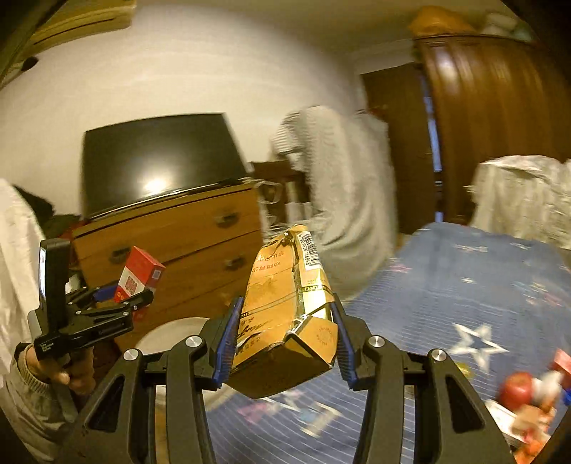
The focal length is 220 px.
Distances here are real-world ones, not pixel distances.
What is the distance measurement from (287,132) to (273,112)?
21.6 cm

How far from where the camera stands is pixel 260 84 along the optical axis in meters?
1.343

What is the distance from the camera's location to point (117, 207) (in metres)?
0.727

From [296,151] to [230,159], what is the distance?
1.833 feet

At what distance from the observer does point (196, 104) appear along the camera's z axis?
1075mm

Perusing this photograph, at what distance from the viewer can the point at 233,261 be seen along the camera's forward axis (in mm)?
919

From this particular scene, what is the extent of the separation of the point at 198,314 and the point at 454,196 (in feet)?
6.869

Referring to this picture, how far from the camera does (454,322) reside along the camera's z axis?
36.1 centimetres

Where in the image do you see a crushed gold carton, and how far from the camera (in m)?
[285, 303], 0.095 m

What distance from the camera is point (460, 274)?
0.525 m

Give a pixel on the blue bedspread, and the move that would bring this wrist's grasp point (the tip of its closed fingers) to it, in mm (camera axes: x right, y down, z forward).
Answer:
(446,286), offset (457, 84, 363)

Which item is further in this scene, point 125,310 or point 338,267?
point 338,267

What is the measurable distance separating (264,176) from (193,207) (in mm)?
690

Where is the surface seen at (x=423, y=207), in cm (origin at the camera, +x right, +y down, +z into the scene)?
(153.0, -39.8, 206.1)

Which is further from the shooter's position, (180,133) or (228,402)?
(180,133)

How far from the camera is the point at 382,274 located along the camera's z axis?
2.052 feet

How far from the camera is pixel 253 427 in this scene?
0.227 meters

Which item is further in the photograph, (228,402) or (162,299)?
(162,299)

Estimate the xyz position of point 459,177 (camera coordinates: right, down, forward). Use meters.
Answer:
(1.515, -0.571, 1.400)
